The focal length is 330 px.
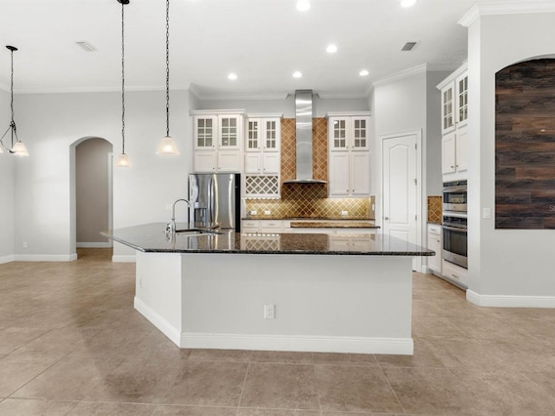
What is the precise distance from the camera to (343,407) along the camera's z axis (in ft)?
6.42

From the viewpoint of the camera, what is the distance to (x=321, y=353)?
2.64 metres

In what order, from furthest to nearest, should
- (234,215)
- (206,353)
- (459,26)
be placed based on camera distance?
(234,215)
(459,26)
(206,353)

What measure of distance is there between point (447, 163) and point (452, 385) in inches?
135

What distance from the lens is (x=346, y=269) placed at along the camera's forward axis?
264cm

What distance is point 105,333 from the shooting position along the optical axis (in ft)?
9.88

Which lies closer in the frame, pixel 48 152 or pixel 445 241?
pixel 445 241

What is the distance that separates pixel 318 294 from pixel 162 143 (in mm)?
2320

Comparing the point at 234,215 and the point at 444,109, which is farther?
the point at 234,215

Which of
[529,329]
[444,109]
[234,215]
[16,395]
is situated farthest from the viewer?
[234,215]

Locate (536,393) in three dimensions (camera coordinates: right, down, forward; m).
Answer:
(1.67, 1.19, 2.14)

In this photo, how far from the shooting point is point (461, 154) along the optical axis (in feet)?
14.3

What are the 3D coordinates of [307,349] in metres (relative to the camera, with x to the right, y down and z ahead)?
(0.24, 1.14, 2.66)

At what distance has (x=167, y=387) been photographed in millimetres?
2145

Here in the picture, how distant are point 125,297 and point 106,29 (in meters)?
3.45

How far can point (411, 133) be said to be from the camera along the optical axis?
5.53 meters

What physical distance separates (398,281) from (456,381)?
748 mm

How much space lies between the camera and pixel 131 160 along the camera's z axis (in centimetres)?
624

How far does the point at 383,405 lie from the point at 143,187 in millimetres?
5548

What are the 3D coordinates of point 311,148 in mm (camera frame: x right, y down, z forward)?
(659, -1163, 6454)

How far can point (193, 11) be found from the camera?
3789 mm

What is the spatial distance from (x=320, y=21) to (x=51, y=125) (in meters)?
5.51
